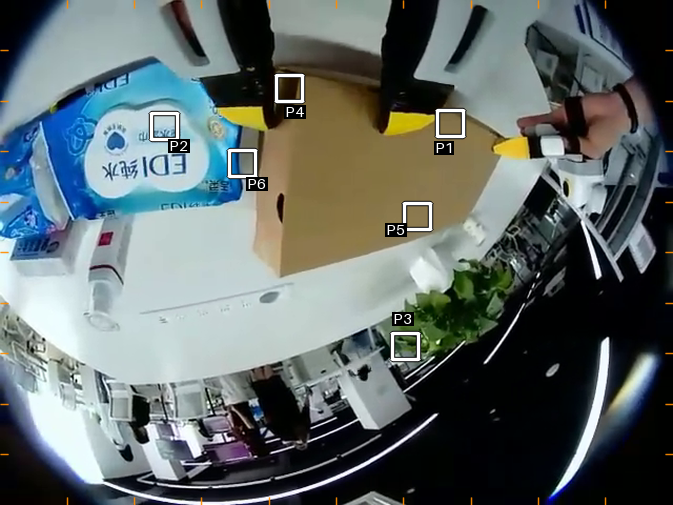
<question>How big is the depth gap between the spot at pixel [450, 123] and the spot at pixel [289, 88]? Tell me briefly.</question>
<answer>Estimated 4.9 cm.</answer>
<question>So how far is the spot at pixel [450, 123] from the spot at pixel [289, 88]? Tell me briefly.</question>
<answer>Somewhere around 12.5 cm.</answer>
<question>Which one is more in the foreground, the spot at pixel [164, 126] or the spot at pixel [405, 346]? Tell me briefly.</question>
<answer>The spot at pixel [164, 126], it seems.</answer>
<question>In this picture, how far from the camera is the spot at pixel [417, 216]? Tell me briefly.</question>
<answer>Around 19.9 cm.</answer>
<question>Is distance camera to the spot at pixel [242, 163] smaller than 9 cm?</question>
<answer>no</answer>
